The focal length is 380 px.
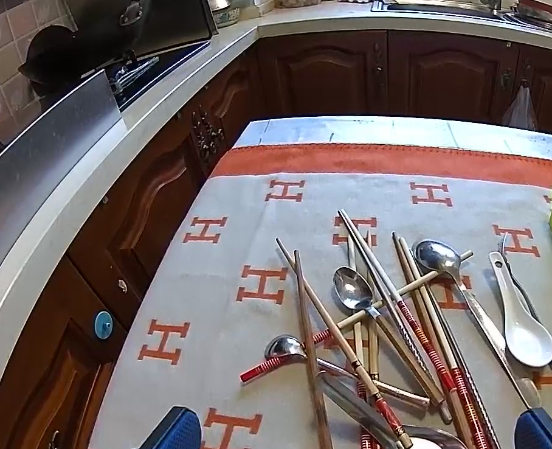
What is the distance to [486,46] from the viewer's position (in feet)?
2.689

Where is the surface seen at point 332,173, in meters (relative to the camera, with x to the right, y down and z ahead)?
(0.071, -0.067, 0.474)

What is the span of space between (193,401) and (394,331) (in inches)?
6.90

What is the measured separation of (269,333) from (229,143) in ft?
2.041

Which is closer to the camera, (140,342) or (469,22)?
(140,342)

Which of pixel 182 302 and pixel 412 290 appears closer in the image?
pixel 412 290

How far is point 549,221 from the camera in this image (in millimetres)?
347

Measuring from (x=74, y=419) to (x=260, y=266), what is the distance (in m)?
0.303

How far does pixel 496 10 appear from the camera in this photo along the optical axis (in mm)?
1046

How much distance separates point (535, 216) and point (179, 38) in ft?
3.082

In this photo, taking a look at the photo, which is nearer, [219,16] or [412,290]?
[412,290]

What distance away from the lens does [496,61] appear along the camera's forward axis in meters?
0.836

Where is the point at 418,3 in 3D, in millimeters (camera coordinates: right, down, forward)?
(449, -835, 1123)

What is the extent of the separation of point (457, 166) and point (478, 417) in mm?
333

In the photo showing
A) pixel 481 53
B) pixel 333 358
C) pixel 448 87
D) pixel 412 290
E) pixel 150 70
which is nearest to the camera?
pixel 333 358

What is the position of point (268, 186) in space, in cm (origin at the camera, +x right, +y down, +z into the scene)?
(-1.0, -4.9, 47.7)

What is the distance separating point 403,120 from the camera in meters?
0.570

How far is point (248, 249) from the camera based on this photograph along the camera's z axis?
0.395 meters

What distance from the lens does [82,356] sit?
409 millimetres

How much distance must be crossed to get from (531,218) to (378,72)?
733 mm

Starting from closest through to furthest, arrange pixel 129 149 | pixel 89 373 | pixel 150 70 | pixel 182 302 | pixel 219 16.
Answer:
pixel 182 302 → pixel 89 373 → pixel 129 149 → pixel 150 70 → pixel 219 16

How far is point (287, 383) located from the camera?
0.271 metres

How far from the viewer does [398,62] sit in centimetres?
92.6
